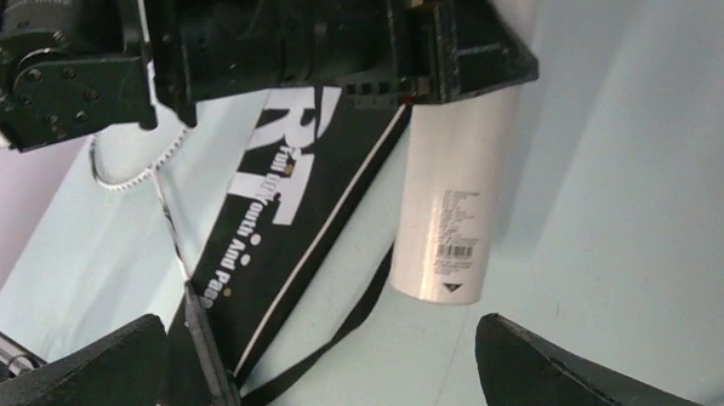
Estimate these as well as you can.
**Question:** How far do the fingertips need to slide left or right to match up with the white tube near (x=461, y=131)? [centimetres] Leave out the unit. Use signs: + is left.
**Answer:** -8.7

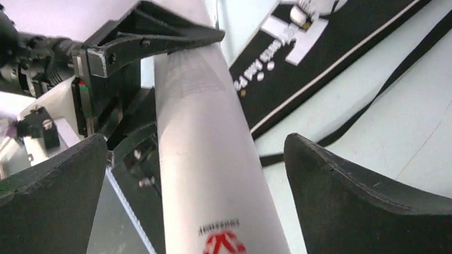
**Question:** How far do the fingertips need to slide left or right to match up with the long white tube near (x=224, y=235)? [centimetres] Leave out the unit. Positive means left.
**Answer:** -1.4

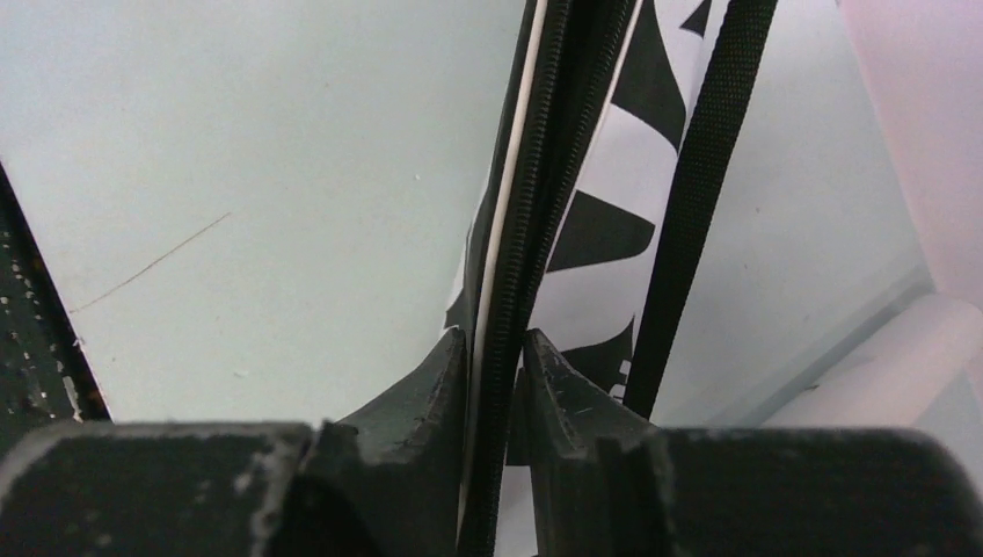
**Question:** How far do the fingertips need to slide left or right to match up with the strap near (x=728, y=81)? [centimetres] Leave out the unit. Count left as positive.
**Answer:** -8.3

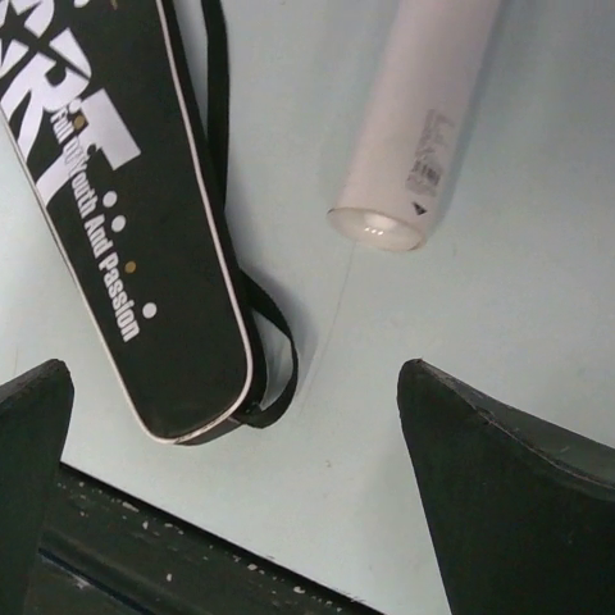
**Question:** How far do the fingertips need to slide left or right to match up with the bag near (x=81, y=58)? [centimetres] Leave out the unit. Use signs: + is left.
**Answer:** +13.7

